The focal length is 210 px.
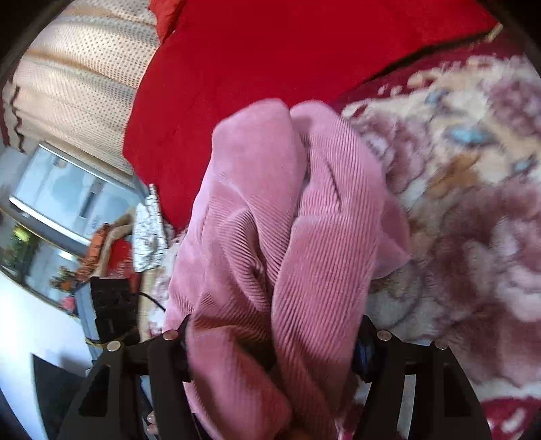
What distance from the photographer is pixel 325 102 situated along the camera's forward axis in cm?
29.7

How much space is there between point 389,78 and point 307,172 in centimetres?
25.3

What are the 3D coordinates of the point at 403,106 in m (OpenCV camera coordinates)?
(0.142, -0.145, 0.160)

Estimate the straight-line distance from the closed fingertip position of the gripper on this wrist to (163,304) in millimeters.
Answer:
543

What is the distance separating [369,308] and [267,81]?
421mm

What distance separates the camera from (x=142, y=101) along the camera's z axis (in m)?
0.513

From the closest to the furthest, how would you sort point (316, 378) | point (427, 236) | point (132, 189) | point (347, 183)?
point (316, 378) < point (347, 183) < point (427, 236) < point (132, 189)

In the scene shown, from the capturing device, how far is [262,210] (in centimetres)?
10.1

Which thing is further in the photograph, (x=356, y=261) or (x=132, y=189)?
(x=132, y=189)

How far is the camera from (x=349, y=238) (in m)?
0.080

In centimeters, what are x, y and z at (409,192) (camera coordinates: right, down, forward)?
(10.4, -3.5, 13.3)

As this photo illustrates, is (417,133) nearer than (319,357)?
No

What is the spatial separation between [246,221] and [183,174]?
0.619 m

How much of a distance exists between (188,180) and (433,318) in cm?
68.5

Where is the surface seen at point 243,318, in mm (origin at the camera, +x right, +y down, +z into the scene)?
(-13, 35, 84)

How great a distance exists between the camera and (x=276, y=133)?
0.112 meters

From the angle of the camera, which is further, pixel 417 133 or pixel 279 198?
pixel 417 133

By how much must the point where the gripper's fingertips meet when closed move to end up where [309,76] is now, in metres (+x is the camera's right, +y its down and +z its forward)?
(0.062, -0.324, 0.154)

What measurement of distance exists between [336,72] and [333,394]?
400 mm

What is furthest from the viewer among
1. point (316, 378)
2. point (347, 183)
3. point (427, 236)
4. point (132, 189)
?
point (132, 189)

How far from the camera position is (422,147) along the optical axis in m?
0.132

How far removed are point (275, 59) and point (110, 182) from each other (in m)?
1.361

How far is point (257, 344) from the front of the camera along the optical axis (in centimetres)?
7.8

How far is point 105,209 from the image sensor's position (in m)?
1.028

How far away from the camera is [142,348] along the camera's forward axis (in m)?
0.070

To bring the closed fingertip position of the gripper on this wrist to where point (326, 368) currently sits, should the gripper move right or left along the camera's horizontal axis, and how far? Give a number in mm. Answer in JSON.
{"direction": "right", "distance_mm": 19}

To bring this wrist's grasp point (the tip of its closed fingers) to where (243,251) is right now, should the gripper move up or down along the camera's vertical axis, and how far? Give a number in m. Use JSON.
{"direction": "up", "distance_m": 0.030}
